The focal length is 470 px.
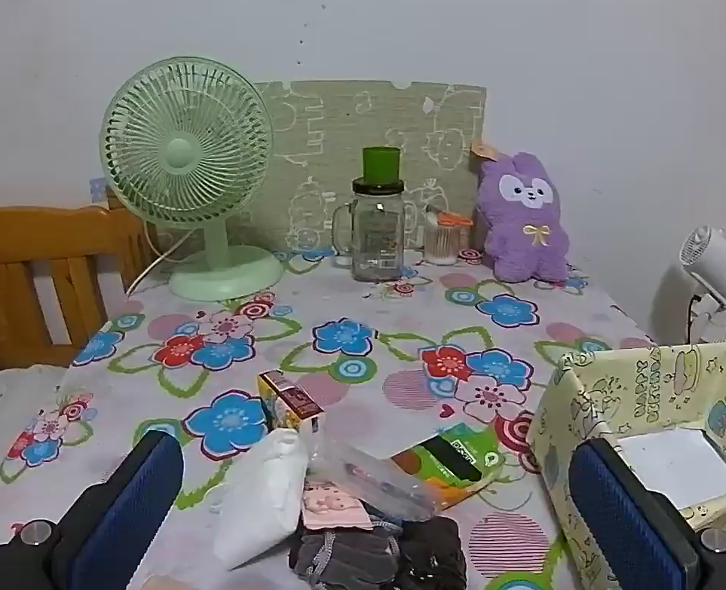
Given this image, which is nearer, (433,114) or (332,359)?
(332,359)

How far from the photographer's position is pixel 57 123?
648mm

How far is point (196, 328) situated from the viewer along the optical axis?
543 millimetres

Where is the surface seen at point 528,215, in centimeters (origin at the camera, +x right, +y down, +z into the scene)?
(24.4, -11.8, 65.3)

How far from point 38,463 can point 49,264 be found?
561 millimetres

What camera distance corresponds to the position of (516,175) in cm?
68.8

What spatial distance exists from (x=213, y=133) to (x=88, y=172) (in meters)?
0.374

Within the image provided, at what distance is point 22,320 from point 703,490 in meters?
1.099

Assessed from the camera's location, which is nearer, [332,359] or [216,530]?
[216,530]

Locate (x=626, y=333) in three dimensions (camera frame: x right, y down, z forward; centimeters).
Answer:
(33.7, 4.8, 52.5)

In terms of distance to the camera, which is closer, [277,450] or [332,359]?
[277,450]

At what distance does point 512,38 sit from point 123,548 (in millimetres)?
798

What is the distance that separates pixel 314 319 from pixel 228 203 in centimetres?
17.8

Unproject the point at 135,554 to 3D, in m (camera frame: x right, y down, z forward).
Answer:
(-0.046, 0.052, 0.075)

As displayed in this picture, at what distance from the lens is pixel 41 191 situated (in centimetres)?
69.2

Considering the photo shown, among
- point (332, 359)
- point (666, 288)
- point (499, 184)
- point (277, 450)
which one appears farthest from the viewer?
point (666, 288)

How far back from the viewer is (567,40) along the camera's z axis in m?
0.647

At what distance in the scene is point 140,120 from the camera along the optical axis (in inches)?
18.38

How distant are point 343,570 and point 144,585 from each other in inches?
5.16

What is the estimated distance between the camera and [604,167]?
2.448 feet

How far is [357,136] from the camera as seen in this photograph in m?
0.713

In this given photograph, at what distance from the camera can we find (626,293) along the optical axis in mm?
858

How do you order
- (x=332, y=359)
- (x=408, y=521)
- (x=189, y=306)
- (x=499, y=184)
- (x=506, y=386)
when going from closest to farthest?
(x=408, y=521)
(x=506, y=386)
(x=332, y=359)
(x=189, y=306)
(x=499, y=184)
